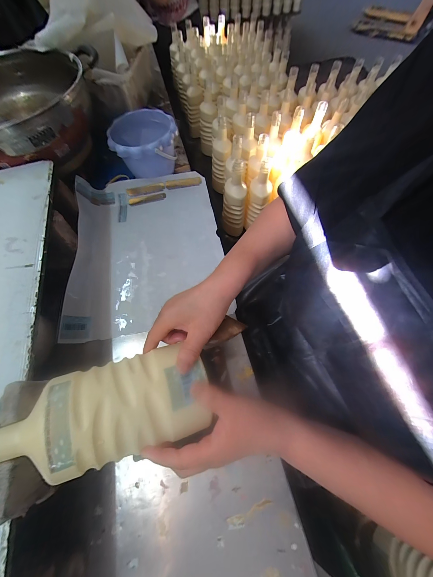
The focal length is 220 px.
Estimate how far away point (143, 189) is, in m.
0.522
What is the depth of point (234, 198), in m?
0.644
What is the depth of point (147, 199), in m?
0.546
